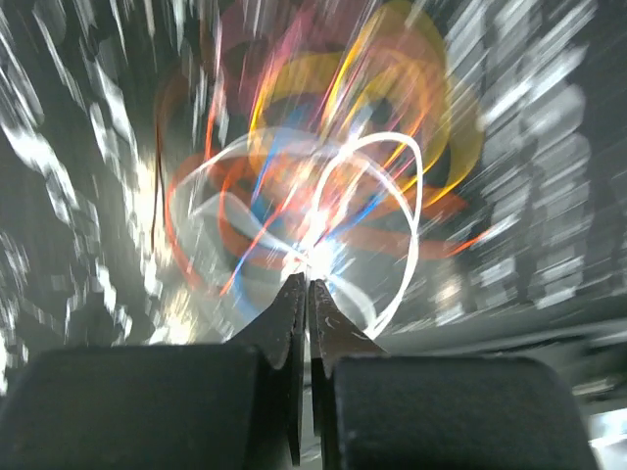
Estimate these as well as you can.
camera-nearest of the surface at <551, 114> and the surface at <232, 60> = surface at <232, 60>
range to the surface at <180, 222> (cm) = 29
distance from the surface at <340, 194> to the surface at <180, 222> (cm) = 13
the surface at <551, 114> to the surface at <65, 251> dist (cm) = 41
